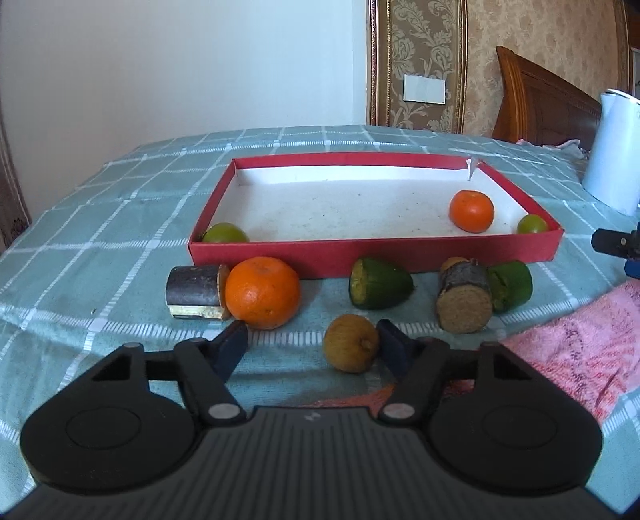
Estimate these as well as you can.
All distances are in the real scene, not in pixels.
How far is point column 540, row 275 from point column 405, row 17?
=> 869 millimetres
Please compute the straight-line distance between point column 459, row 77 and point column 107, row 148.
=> 1169 millimetres
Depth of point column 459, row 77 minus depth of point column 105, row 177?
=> 379 millimetres
